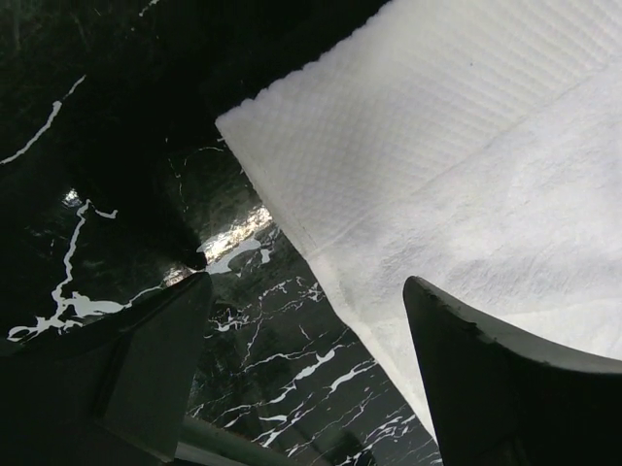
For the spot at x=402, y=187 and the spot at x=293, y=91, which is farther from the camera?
the spot at x=402, y=187
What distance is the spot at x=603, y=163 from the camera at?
8.2 inches
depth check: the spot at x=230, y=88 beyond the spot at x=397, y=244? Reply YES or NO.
NO
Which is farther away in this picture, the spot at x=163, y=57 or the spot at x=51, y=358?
the spot at x=163, y=57
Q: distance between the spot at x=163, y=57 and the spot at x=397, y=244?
5.1 inches
